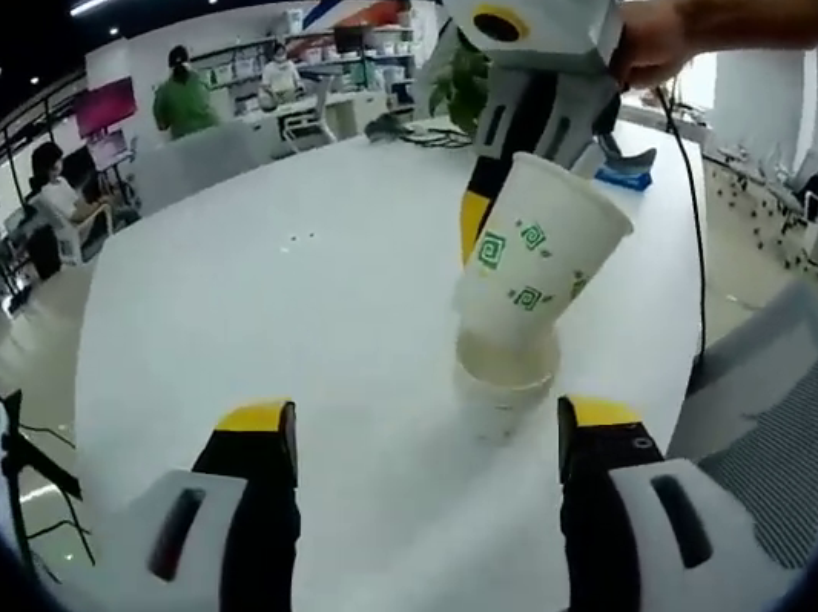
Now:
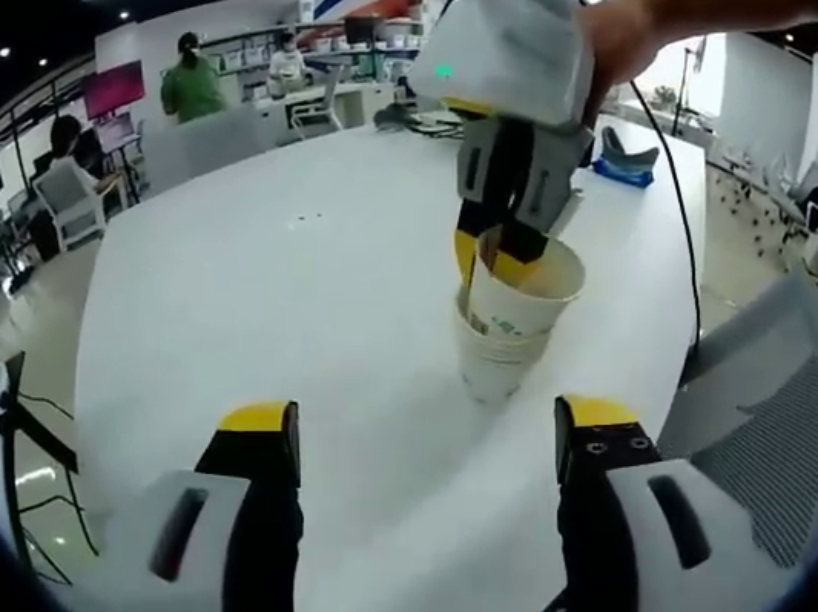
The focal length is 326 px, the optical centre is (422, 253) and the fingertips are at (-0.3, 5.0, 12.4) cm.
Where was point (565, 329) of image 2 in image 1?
[569, 338]
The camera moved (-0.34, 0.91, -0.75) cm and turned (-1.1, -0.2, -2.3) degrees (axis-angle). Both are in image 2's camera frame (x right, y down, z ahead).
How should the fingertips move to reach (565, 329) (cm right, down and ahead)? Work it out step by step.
Same point in image 1: (569, 338)
Lens distortion: too large to triangulate
Depth by eye: about 33.5 cm
Right of the camera: about 16.1 cm
Down from the camera: about 8.5 cm
From the fingertips = (right, down, depth) - fingertips = (16.1, 8.5, 33.5) - (-0.3, 5.0, 12.4) = (16.4, 3.5, 21.1) cm
If I closed now, would that point be between the fingertips? no
